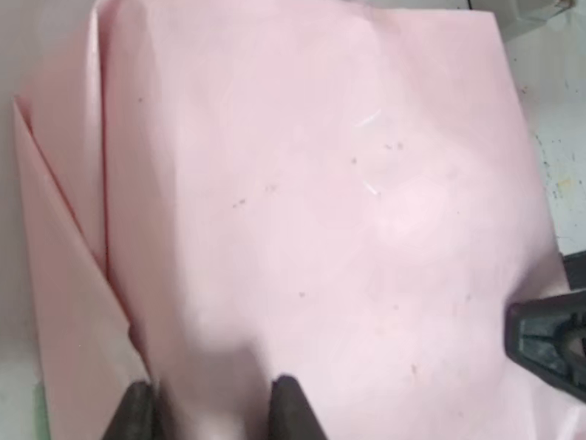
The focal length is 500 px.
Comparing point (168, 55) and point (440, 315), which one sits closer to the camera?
point (168, 55)

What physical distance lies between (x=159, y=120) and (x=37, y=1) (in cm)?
8.8

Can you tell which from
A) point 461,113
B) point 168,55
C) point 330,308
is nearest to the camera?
point 168,55

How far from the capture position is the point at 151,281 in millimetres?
93

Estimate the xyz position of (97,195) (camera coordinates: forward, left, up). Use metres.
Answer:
(0.101, 0.042, 0.005)

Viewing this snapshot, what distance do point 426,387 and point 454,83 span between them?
0.279ft

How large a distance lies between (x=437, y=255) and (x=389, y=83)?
0.045m

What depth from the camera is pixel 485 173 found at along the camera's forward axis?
16.5 centimetres

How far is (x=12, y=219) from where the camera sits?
0.452ft

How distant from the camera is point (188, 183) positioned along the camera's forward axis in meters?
0.095

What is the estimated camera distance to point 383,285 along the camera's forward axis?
130mm

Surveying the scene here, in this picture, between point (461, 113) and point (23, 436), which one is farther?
point (461, 113)

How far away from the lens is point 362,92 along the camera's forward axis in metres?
0.133

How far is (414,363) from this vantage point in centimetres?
13.5

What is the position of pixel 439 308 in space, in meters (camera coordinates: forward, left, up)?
(0.144, -0.037, -0.020)

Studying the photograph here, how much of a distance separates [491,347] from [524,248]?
3.3 cm

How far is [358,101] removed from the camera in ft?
0.431

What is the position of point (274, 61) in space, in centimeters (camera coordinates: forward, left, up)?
(11.4, 0.5, 3.5)

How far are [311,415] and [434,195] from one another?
0.076m

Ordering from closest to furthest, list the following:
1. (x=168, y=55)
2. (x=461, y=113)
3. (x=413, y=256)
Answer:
(x=168, y=55)
(x=413, y=256)
(x=461, y=113)

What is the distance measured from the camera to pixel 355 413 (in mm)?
120

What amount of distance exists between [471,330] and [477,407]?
0.059 feet
